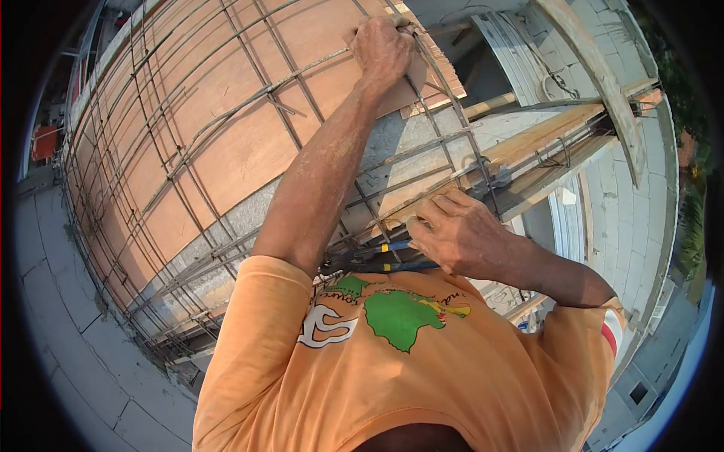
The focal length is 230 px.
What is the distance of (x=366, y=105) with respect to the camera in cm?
21.7

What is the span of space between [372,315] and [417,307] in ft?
0.18

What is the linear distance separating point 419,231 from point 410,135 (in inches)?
6.23

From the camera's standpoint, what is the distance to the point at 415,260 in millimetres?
375

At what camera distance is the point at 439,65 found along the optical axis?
28.0cm

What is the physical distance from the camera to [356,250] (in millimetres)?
354

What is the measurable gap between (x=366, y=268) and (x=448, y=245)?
0.564 feet

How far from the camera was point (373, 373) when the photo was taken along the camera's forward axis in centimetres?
14.5

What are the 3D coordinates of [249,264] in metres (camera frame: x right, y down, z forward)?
(-0.115, 0.036, 0.199)

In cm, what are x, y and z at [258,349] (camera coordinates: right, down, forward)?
(-9.0, 10.0, 15.3)

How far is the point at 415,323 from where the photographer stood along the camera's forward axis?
8.05 inches

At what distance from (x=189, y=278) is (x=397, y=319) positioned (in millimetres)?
418

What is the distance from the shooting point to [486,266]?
0.700 ft

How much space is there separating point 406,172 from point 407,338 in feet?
0.77

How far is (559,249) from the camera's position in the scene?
5.327 feet

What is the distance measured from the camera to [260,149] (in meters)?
0.30

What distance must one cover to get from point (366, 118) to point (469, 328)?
0.795 ft

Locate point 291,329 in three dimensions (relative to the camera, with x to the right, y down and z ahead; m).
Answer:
(-0.069, 0.090, 0.181)
